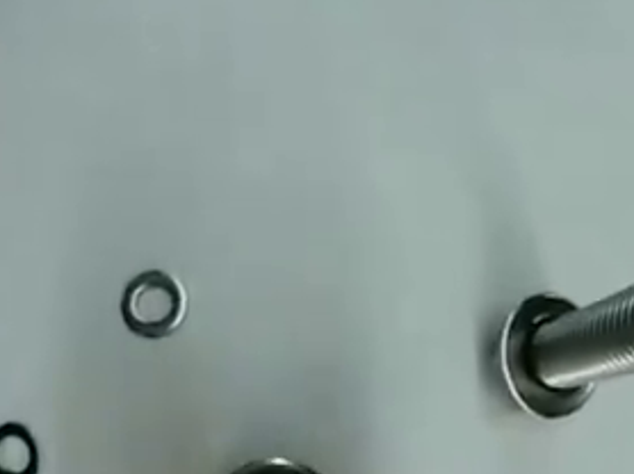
With respect to the silver small washer at [153, 301], what is the relative position of the dark small washer at [12, 452] along the camera's left/right, up/down and forward/back axes?
Left 4.3 centimeters, then down 4.4 centimeters, then back 1.0 centimeters.
The upright bolt stays put; if you carried the silver small washer at [153, 301] there, would you move it right or left across the image?
Right.
Should the dark small washer at [12, 452] go down or up in the frame in order to reach the base washer at [521, 365]?
Up.
If the robot picked up the upright bolt and carried it to the silver small washer at [153, 301], would that object end up farther from the camera or closer to it than where it started?
Farther.
